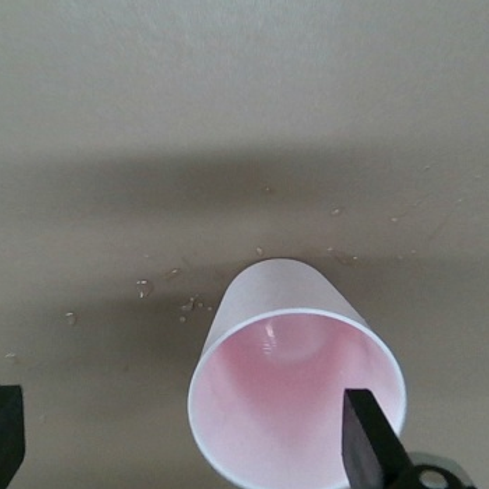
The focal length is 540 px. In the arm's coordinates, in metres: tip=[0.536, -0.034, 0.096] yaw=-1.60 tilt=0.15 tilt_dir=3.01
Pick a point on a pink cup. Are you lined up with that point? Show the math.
Pink cup: at (288, 344)
Where the gripper would land: (201, 272)
Error right in the image ≈ 0.043 m
Error up in the image ≈ -0.038 m
Image right, in the arm's axes = (cos(yaw), sin(yaw)) = (cos(-1.60), sin(-1.60)) = (-0.029, -1.000)
Image up, in the arm's axes = (-sin(yaw), cos(yaw)) = (1.000, -0.029)
Move = error right · image right + error up · image up = 0.043 · (-0.029, -1.000) + (-0.038) · (1.000, -0.029) = (-0.039, -0.042) m
New position = tip + move = (0.536, -0.034) + (-0.039, -0.042) = (0.497, -0.076) m
Length of the move = √((-0.039)² + (-0.042)²) = 0.057 m
Lined up (within 0.02 m)? 0.057 ≥ 0.02, so no
